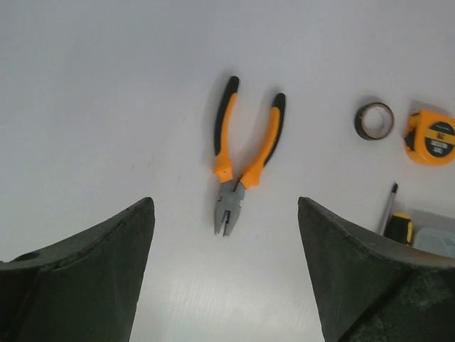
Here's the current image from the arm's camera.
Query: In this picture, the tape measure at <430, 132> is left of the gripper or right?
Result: Right
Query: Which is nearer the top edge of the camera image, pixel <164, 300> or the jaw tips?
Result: The jaw tips
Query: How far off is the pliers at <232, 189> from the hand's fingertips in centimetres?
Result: Roughly 13.8 centimetres
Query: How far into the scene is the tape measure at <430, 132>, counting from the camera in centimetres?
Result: Roughly 30.5 centimetres
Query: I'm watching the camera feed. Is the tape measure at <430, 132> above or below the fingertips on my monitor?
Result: Above
